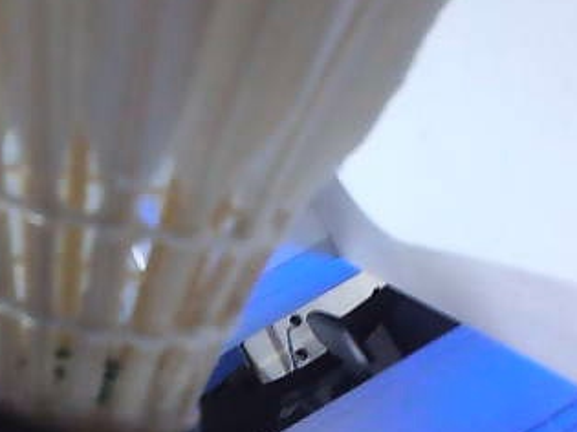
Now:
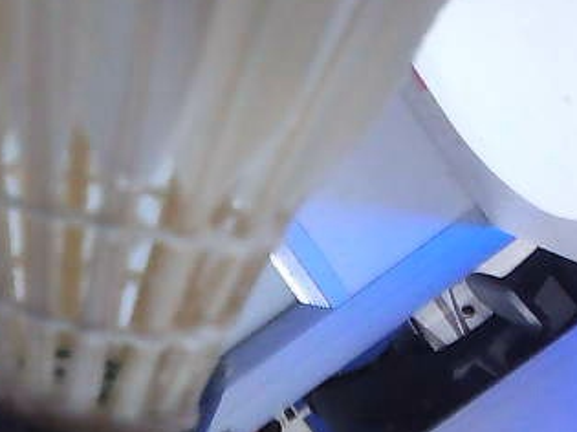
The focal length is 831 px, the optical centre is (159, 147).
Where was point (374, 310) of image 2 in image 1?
hidden
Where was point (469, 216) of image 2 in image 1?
[322, 246]
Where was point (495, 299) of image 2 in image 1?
[331, 337]
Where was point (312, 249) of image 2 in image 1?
hidden
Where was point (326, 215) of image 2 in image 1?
hidden
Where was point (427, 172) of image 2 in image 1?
hidden
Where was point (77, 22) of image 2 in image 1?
moved
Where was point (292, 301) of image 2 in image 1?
hidden
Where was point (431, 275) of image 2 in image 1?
[282, 296]
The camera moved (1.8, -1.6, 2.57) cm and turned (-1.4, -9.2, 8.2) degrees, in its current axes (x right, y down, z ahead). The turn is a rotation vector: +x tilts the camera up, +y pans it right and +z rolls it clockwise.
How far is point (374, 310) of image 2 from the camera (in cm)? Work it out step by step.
Match in image 1: hidden, so can't triangulate
Depth ≈ 68.8 cm
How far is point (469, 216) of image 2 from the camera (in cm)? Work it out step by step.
Match in image 1: (322, 246)
Lens distortion: small
With the camera's turn undone = (322, 246) rotated by (1.4, 9.2, -8.2) degrees = (477, 195)
Shift in y = 195 − 216 = -21 px
Pixels from centre = 195 − 147 = 48 px
Depth = (focal length × move down − pixels from centre × move ahead) ÷ shift = (831 × (-1.6) − 48 × 2.57) ÷ (-21) = (-1329.6 − 123.36) ÷ (-21) = -1452.96 ÷ (-21) = 69.2 cm
